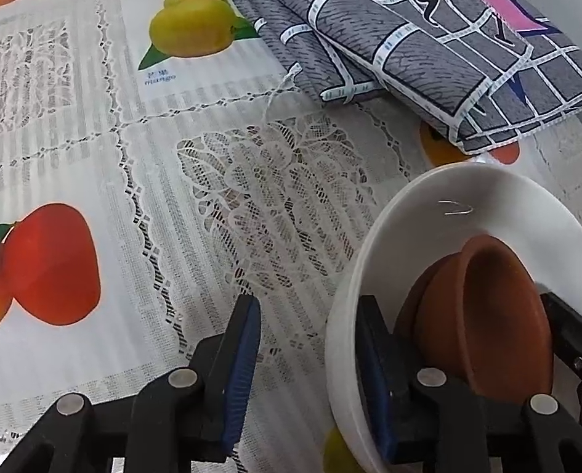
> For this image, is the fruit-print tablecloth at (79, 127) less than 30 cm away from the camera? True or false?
true
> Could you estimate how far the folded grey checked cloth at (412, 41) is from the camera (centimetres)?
14.1 cm from the camera.
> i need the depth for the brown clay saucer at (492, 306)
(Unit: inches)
Roughly 5.1 in.
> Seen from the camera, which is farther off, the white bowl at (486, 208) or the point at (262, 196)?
The point at (262, 196) sits farther back.
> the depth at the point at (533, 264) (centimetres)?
13.7 cm.
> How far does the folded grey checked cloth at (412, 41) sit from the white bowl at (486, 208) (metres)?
0.077 m or so.
